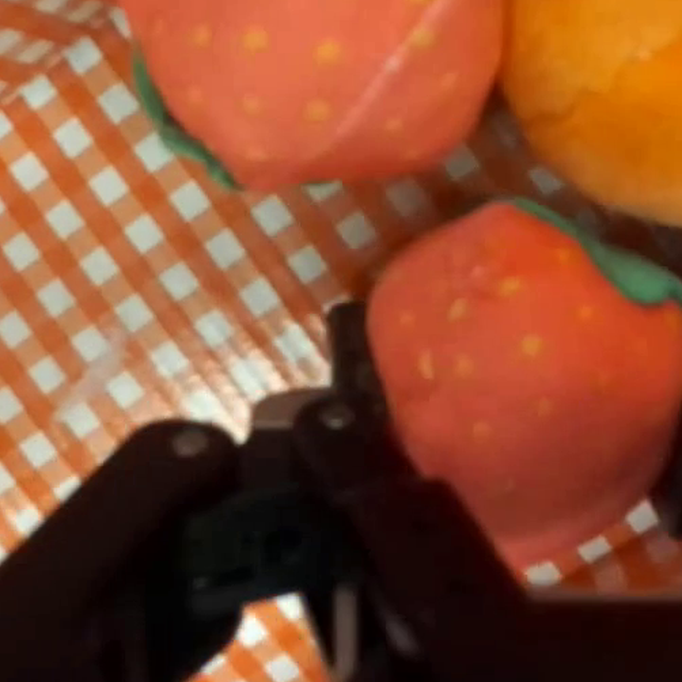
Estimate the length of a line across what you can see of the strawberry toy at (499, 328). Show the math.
True size ≈ 4.6 cm
Edges: (414, 243), (654, 483)
Apparent size = √((654 - 414)² + (483 - 243)²) = 339 px
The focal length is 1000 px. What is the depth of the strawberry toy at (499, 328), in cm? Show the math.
Depth = focal length · true size / apparent size = 1000 · 4.6 / 339 = 13.6 cm
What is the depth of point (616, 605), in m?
0.096
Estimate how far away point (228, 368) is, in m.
0.181
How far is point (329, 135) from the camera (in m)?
0.125
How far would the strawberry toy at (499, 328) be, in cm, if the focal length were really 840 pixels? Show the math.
Depth = focal length · true size / apparent size = 840 · 4.6 / 339 = 11.4 cm
